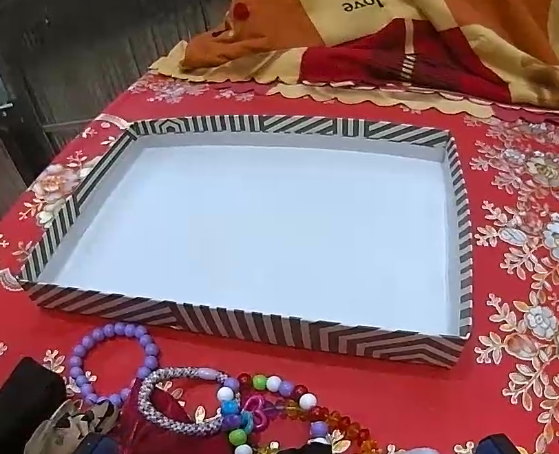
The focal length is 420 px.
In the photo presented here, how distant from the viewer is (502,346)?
0.247 meters

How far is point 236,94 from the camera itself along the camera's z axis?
0.548 metres

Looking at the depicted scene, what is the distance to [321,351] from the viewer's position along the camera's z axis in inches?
10.20

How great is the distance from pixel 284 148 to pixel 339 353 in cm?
23.5

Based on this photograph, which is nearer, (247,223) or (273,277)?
(273,277)

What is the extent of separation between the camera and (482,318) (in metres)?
0.265

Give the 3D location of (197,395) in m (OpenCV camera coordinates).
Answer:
(-0.052, 0.103, 0.245)

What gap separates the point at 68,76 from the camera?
3.315ft

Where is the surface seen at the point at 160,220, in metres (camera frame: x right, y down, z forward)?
(-0.105, -0.008, 0.368)

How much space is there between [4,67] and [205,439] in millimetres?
1288

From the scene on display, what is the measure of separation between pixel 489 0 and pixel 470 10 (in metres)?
0.052

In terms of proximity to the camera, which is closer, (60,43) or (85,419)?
(85,419)

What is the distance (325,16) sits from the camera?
574mm

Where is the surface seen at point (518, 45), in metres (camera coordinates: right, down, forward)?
(0.335, -0.283, 0.509)

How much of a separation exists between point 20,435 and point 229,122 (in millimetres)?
336

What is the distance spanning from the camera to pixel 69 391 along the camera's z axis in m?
0.255

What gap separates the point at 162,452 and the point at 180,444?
1.2cm

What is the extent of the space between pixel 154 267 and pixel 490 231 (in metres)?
0.276

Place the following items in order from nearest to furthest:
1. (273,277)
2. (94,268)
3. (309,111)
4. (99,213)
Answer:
1. (273,277)
2. (94,268)
3. (99,213)
4. (309,111)

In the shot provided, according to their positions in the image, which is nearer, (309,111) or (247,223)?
(247,223)

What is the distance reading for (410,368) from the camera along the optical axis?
0.800 ft

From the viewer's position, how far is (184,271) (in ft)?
1.047

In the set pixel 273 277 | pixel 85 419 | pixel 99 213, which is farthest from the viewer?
pixel 99 213
